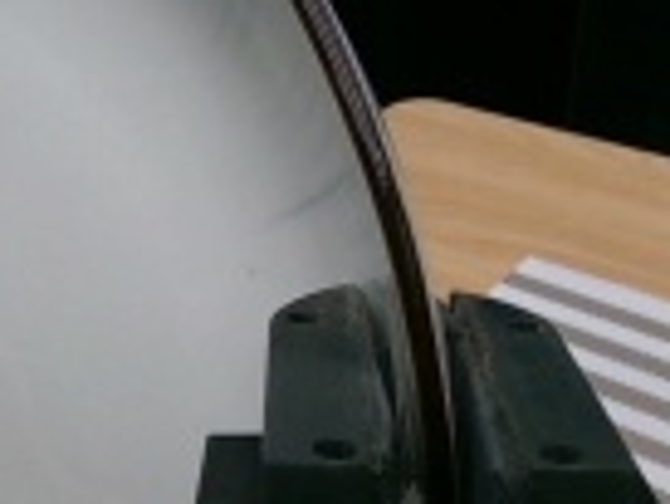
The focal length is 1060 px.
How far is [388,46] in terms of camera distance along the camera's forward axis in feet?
5.048

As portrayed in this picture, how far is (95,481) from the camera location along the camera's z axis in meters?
0.147

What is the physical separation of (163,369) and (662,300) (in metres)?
0.375

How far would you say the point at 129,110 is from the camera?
0.422 ft

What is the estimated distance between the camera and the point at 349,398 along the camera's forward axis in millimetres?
86

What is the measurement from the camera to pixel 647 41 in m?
1.527

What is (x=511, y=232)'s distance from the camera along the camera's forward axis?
1.736 feet

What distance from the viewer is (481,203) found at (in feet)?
1.821

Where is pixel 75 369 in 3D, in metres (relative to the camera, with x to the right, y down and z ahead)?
(-0.037, 0.017, 0.148)

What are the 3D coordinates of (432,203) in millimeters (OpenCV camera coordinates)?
(51, -24, 559)

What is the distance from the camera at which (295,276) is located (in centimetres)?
11.8

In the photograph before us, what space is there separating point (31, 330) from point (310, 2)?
3.28 inches

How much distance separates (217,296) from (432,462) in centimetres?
4.7

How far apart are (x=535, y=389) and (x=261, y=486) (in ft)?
0.078

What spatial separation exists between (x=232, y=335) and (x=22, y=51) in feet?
0.150

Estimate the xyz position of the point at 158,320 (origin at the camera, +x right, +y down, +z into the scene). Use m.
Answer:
(-0.023, 0.009, 0.136)

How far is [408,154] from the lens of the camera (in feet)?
1.985
